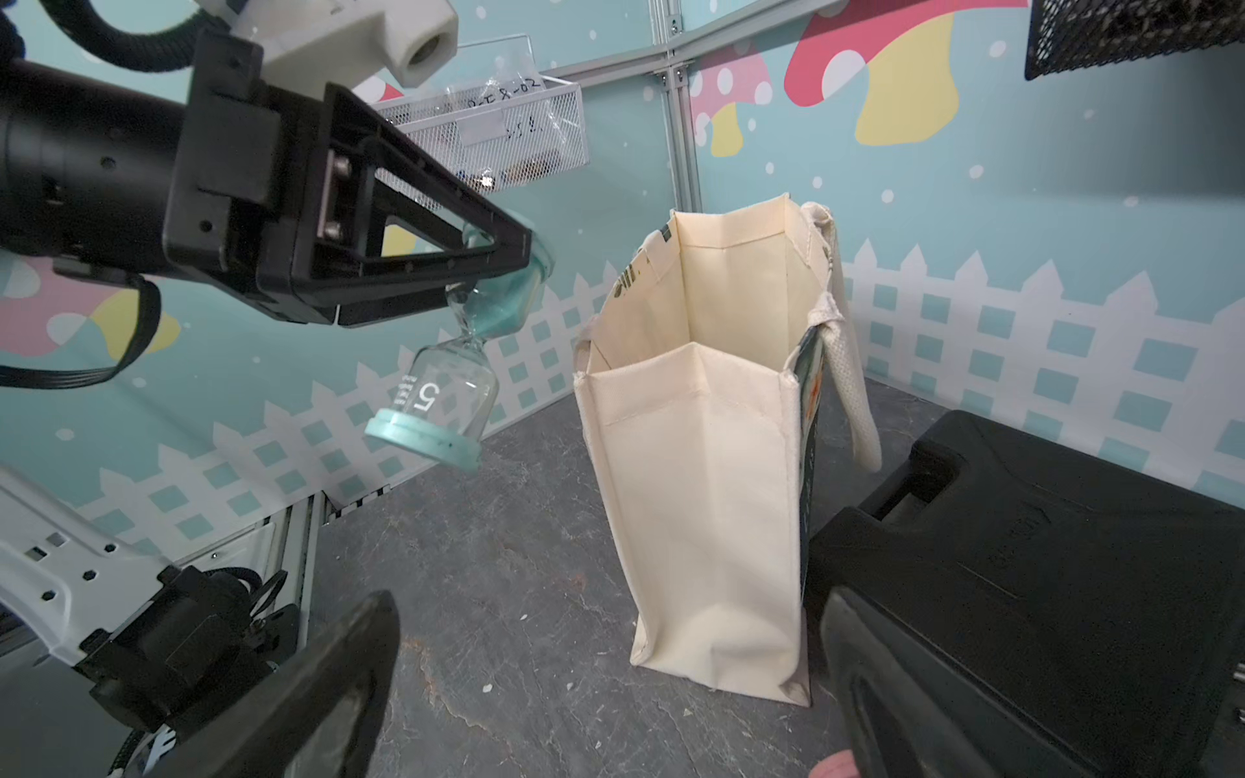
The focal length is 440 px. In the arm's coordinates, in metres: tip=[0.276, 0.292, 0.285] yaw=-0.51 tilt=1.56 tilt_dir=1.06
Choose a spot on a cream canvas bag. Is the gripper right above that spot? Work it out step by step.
Cream canvas bag: pixel (733, 436)
Where the gripper would land: below the image
Offset right in the image ≈ 0.051 m
Offset up in the image ≈ 0.126 m
Image right, in the arm's axes = (cos(yaw), sin(yaw)) = (cos(-0.51), sin(-0.51)) = (0.873, -0.488)
Image up, in the arm's axes = (-sin(yaw), cos(yaw)) = (0.488, 0.873)
Move = offset right × image right + offset up × image up = 0.051 × (0.873, -0.488) + 0.126 × (0.488, 0.873) = (0.106, 0.085) m
Goal = tip + move = (0.276, 0.292) + (0.106, 0.085) = (0.382, 0.377) m
Distance to move = √(0.106² + 0.085²) = 0.136 m
Lined up (within 0.02 m)? 0.136 ≥ 0.02, so no
